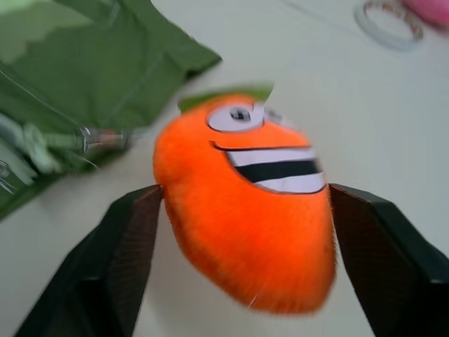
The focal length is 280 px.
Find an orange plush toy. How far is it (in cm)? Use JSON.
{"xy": [245, 211], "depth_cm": 8.4}
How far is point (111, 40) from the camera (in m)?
0.216
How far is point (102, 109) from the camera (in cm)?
18.2
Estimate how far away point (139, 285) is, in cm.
7.4
